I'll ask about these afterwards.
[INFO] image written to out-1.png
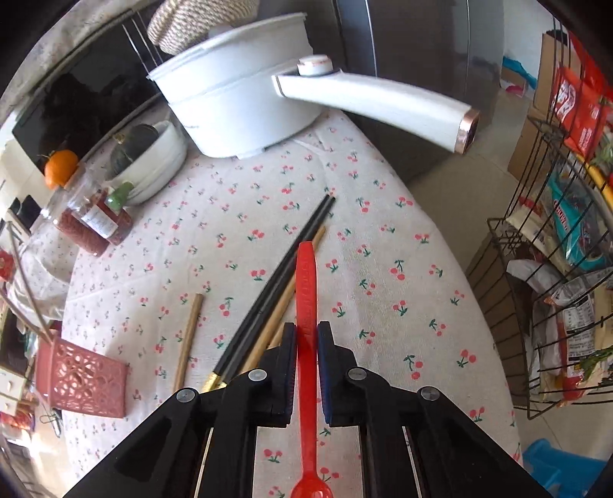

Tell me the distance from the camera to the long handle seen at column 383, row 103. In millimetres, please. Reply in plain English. Roughly 145 millimetres.
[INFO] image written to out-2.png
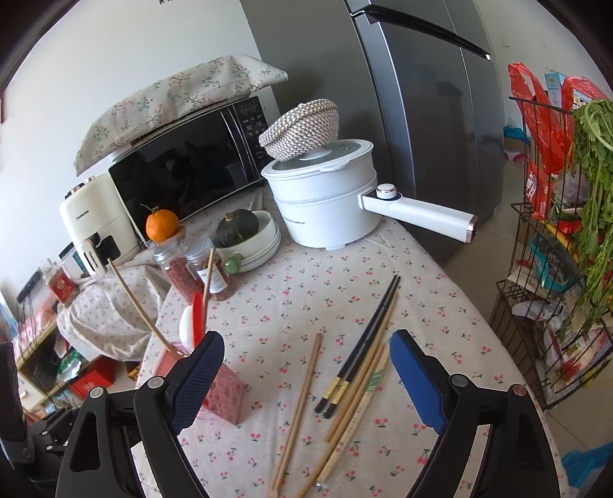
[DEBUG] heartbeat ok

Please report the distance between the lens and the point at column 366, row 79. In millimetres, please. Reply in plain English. Estimated at 403 millimetres.
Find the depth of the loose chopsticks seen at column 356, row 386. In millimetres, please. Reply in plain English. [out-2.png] I'd estimate 249 millimetres.
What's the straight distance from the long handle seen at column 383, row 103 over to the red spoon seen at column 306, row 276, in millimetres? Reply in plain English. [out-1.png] The distance is about 148 millimetres.
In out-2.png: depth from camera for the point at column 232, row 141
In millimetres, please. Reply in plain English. The point at column 232, row 141 sits about 535 millimetres away.
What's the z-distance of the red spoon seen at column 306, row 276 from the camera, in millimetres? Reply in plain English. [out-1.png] Depth: 131 millimetres.
